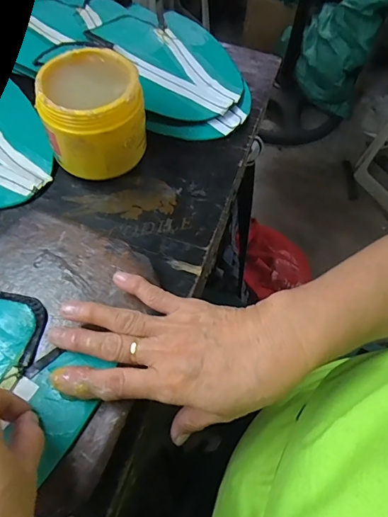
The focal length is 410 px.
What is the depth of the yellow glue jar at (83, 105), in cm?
38.5
